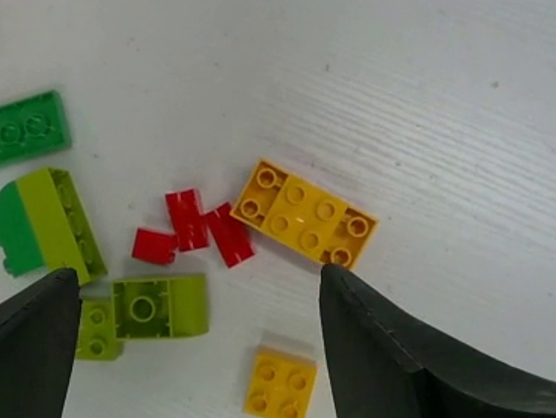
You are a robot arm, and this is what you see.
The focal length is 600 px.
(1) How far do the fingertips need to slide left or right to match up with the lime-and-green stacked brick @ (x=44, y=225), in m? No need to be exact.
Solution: Around 0.08 m to the left.
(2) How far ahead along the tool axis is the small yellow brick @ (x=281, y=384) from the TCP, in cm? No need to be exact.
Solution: Approx. 4 cm.
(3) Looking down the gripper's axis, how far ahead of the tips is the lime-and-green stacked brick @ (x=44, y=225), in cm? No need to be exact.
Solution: Estimated 11 cm.
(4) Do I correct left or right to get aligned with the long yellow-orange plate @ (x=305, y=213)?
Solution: Right, as far as I can tell.
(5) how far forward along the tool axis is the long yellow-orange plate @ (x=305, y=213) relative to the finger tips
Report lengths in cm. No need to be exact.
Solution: Estimated 9 cm.
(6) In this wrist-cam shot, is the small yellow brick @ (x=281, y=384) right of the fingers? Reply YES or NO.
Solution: YES
